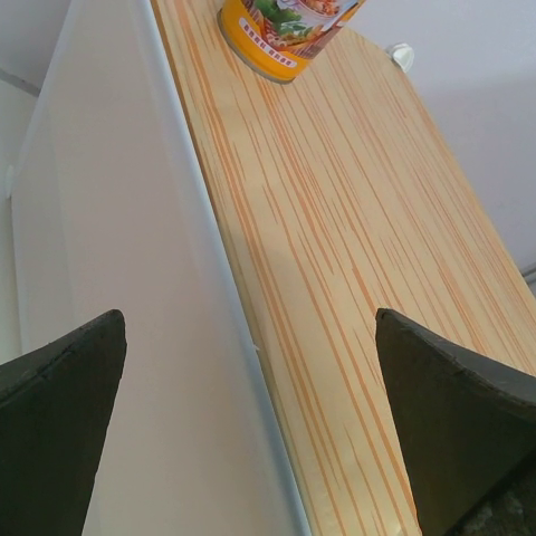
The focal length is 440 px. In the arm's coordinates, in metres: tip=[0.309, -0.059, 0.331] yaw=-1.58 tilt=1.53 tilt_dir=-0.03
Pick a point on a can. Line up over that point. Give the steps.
Can: pixel (276, 36)
Where the gripper would land: (247, 324)
Gap right in the image: about 0.005 m
Gap up in the image: about 0.182 m
Image right, in the arm's axes = (cos(yaw), sin(yaw)) = (cos(-1.58), sin(-1.58)) = (-0.009, -1.000)
Image up, in the arm's axes = (-sin(yaw), cos(yaw)) = (1.000, -0.009)
Move = gap right * image right + gap up * image up = 0.005 * (-0.009, -1.000) + 0.182 * (1.000, -0.009) = (0.182, -0.007) m
New position = tip + move = (0.309, -0.059) + (0.182, -0.007) = (0.491, -0.066) m
Distance to move = sqrt(0.182^2 + (-0.007)^2) = 0.182 m
Lined up already (within 0.02 m)? 0.182 >= 0.02, so no
